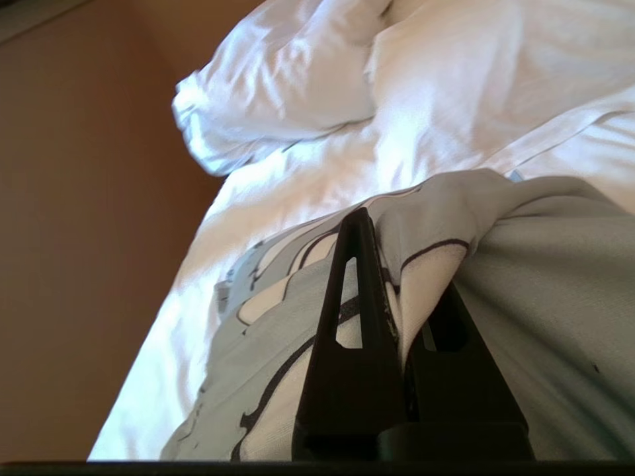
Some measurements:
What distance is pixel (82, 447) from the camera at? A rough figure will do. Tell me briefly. Pixel (82, 447) sits 137 cm from the camera.
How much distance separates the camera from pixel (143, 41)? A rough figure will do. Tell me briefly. Measured from the camera, pixel (143, 41) is 216 cm away.
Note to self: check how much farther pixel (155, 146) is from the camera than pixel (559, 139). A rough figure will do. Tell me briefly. The additional distance from the camera to pixel (155, 146), beyond pixel (559, 139), is 148 cm.
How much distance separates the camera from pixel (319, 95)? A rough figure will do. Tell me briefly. Pixel (319, 95) has a depth from the camera of 85 cm.
